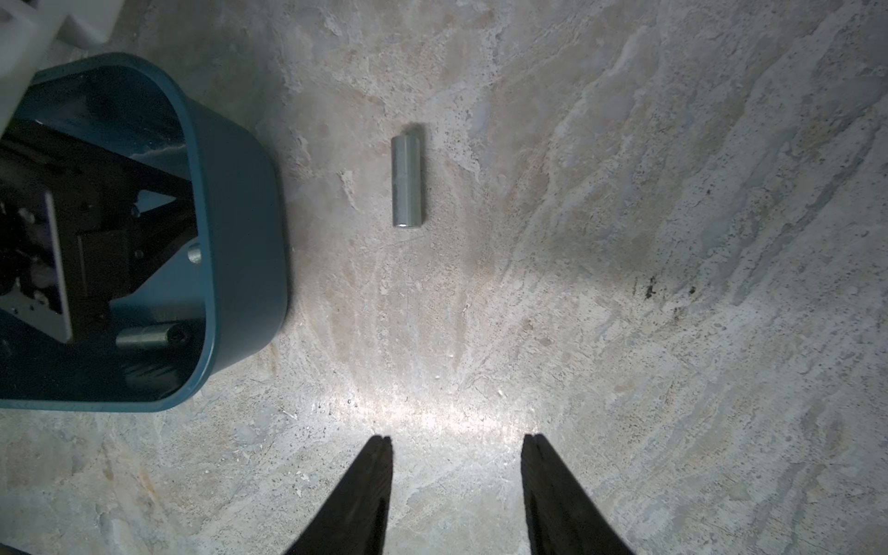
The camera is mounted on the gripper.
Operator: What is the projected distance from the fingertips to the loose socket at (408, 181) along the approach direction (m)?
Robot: 0.112m
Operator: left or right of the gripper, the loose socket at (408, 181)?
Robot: left
